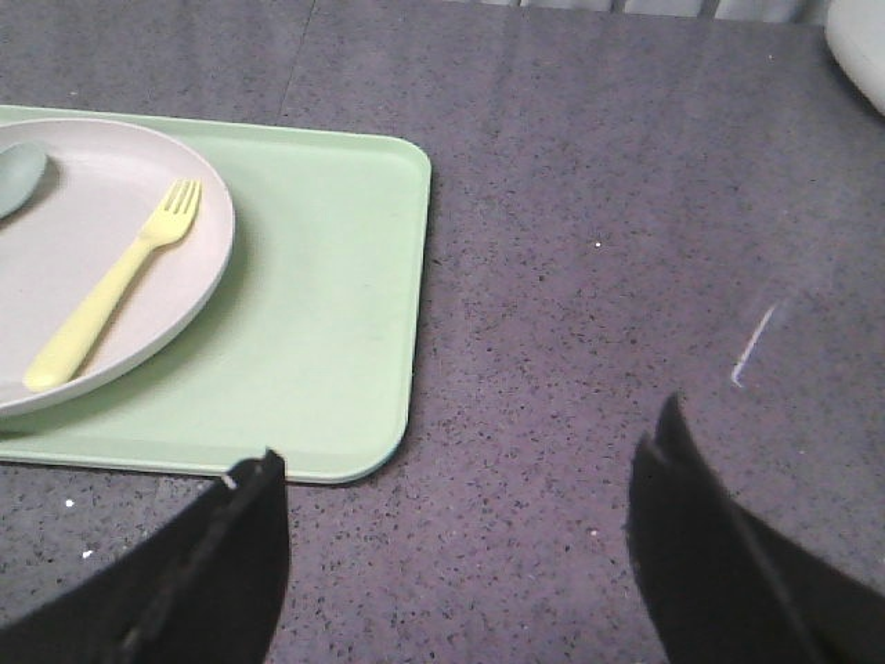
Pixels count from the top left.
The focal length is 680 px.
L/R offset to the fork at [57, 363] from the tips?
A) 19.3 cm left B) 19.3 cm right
A
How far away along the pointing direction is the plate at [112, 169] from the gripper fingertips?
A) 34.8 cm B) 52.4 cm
A
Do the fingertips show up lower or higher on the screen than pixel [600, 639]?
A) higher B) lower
A
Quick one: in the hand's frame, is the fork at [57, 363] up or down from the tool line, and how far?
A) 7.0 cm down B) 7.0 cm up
A
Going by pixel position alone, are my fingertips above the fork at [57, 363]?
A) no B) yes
A
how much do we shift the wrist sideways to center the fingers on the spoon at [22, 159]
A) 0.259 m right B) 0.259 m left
B
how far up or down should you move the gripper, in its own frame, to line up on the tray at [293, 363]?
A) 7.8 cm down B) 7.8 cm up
A
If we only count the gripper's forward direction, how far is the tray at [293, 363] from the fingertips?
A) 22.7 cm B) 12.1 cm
A
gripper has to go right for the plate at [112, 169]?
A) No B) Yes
A
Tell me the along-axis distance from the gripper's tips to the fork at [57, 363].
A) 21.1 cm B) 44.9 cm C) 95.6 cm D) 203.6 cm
A
